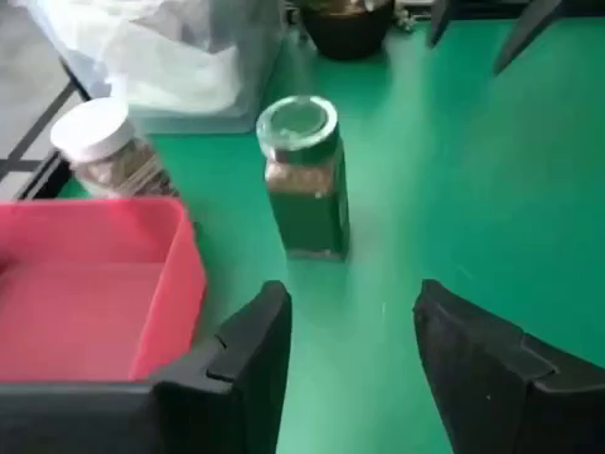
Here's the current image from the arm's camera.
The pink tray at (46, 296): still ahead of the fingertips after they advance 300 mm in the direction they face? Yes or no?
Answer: No
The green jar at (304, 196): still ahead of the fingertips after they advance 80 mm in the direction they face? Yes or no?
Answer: Yes
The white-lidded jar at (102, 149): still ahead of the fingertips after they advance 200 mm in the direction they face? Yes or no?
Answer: No
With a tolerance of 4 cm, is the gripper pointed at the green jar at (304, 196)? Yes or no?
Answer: Yes
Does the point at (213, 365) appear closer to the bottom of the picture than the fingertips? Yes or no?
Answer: Yes
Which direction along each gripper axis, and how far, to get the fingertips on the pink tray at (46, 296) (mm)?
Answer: Left by 208 mm / down by 92 mm / forward by 166 mm
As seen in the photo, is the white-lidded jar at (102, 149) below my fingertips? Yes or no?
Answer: No
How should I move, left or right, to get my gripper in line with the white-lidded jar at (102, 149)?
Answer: Left
